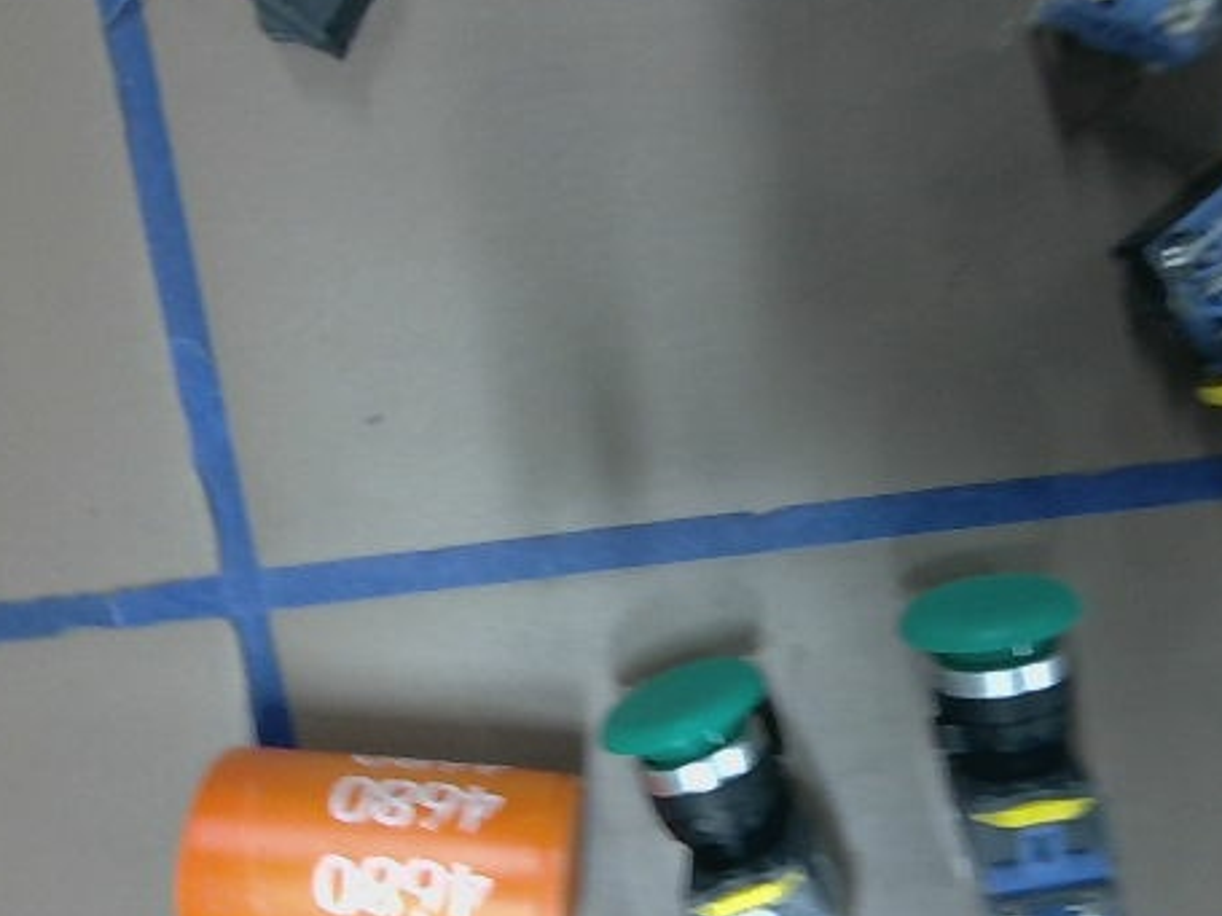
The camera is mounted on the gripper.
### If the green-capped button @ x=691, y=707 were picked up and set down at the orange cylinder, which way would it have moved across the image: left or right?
Left

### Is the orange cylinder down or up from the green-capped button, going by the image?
Down

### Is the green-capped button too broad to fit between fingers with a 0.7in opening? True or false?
True

